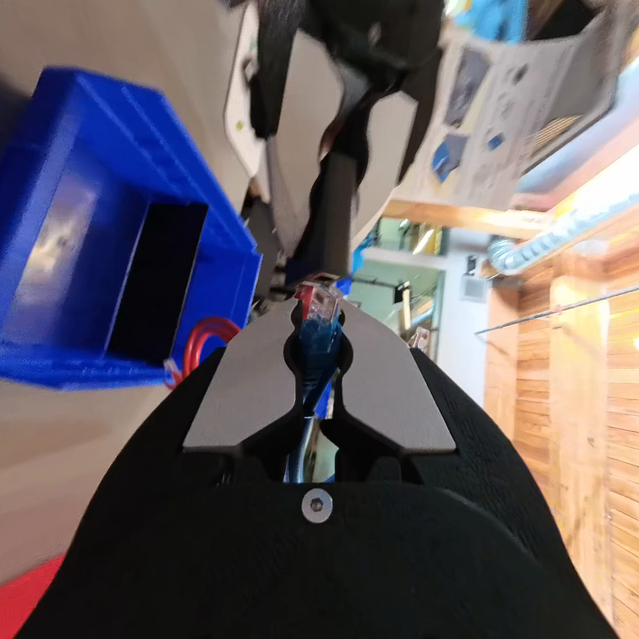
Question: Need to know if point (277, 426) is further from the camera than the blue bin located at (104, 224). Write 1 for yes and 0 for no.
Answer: 0

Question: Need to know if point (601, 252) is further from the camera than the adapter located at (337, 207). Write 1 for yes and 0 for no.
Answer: 1

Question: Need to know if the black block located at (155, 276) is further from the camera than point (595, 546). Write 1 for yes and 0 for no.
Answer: 0

